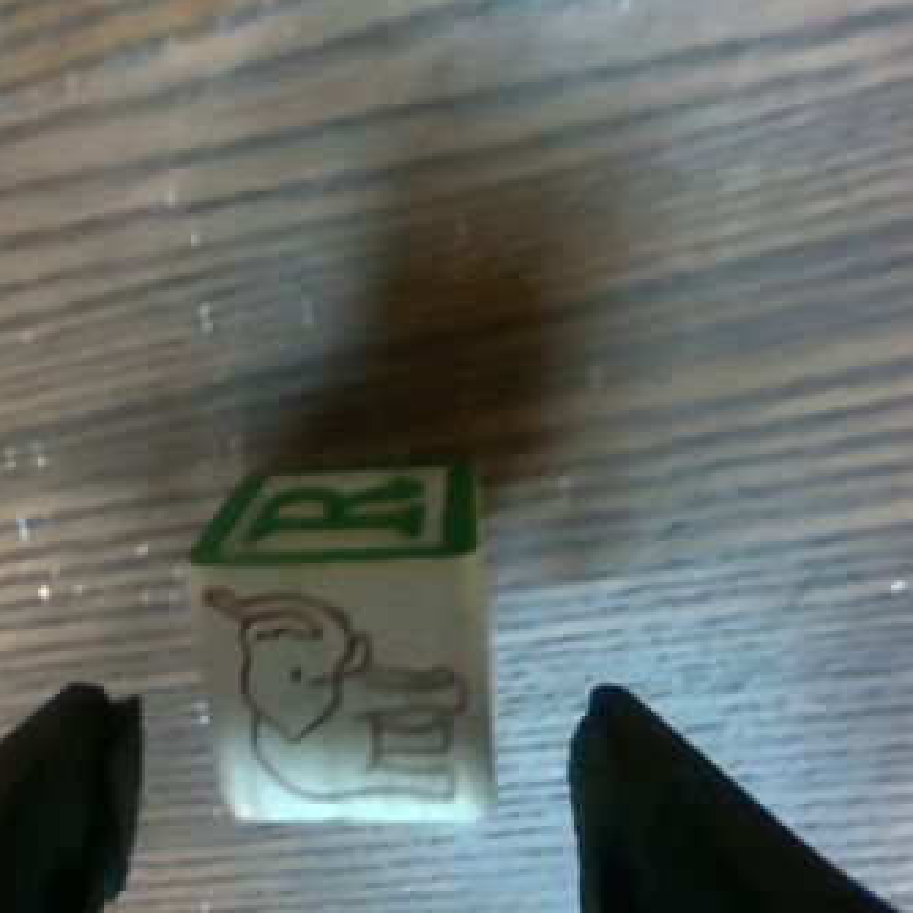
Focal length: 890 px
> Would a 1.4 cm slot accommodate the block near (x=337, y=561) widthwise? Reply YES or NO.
NO.
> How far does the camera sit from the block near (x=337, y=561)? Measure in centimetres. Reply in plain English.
The depth is 8.5 cm.
